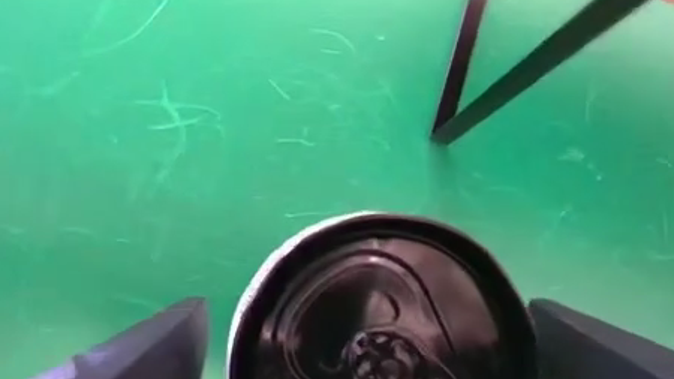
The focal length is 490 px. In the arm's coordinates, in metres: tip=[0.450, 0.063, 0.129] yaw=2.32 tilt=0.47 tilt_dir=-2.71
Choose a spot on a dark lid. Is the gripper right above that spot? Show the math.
Dark lid: pixel (381, 355)
Where the gripper would land: (369, 318)
Error right in the picture: about -0.001 m
Error up in the picture: about -0.006 m
Picture right, in the arm's axes = (cos(yaw), sin(yaw)) = (cos(2.32), sin(2.32)) = (-0.681, 0.732)
Picture up, in the arm's axes = (-sin(yaw), cos(yaw)) = (-0.732, -0.681)
Move = error right * picture right + error up * picture up = -0.001 * (-0.681, 0.732) + (-0.006) * (-0.732, -0.681) = (0.005, 0.003) m
Target = tip + move = (0.450, 0.063) + (0.005, 0.003) = (0.455, 0.066) m
Length of the move = sqrt(0.005^2 + 0.003^2) = 0.006 m
Lined up (within 0.02 m)? 0.006 < 0.02, so yes
